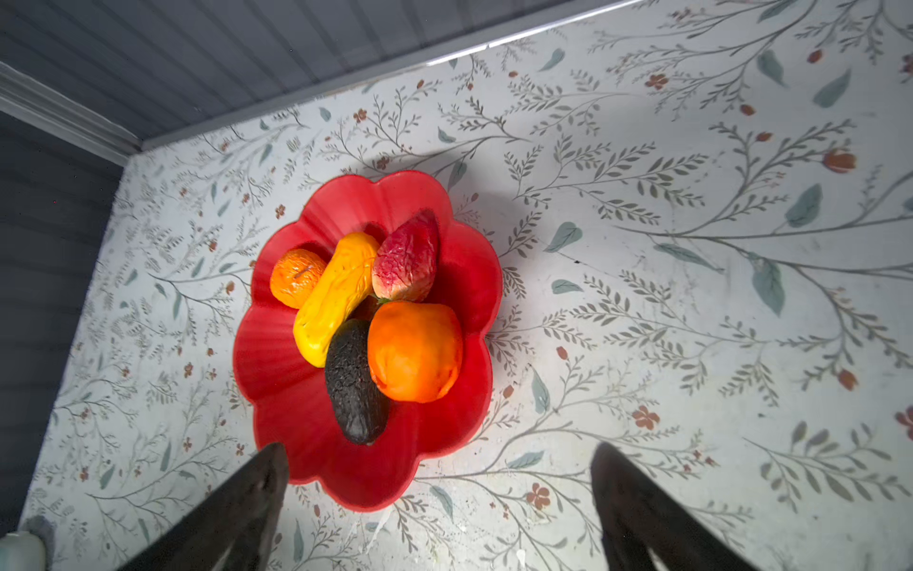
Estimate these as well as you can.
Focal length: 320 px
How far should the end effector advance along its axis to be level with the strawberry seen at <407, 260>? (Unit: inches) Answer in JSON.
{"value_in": 6.7}

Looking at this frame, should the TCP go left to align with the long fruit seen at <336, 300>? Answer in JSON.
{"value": true}

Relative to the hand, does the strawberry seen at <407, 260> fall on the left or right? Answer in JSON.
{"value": "left"}

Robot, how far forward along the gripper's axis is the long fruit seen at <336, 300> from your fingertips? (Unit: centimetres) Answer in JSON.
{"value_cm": 17.6}

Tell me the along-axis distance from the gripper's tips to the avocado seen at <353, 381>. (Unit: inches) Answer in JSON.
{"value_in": 4.9}

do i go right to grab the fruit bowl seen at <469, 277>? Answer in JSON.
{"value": true}

